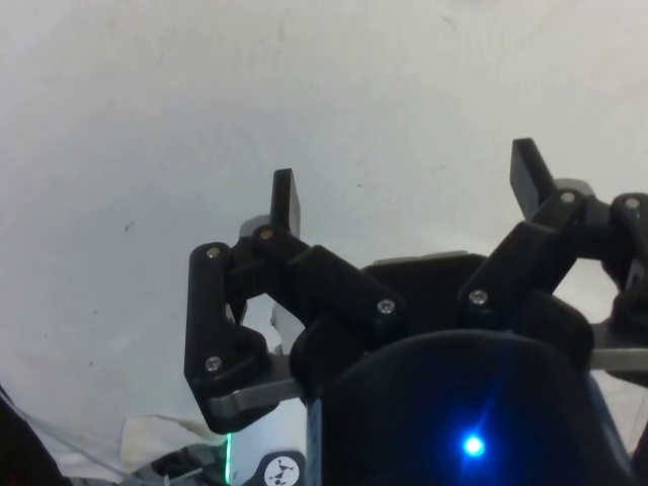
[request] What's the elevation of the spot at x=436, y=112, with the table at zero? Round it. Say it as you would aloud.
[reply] Zero inches
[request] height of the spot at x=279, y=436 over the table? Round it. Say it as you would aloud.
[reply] Three inches
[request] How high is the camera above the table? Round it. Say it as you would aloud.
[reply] Nineteen inches
